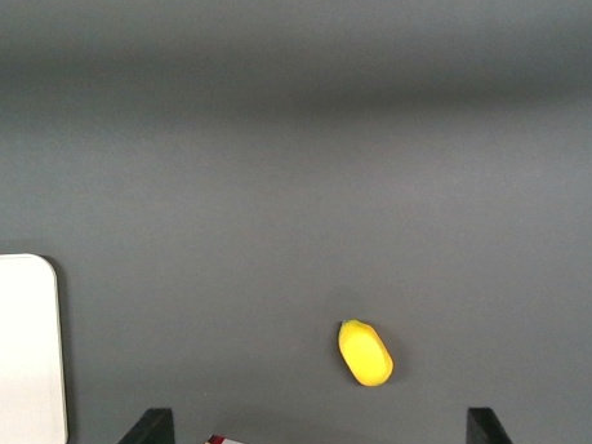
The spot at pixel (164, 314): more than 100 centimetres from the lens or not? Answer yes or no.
no
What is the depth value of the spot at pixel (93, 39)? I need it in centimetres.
65.4
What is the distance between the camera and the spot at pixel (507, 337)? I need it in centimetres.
57.1
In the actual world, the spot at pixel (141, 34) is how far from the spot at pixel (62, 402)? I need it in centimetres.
45.5
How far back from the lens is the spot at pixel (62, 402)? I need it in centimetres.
65.3
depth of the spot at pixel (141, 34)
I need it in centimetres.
64.5
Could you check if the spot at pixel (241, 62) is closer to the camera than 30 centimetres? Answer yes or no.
no
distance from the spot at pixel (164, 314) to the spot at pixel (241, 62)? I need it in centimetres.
31.6
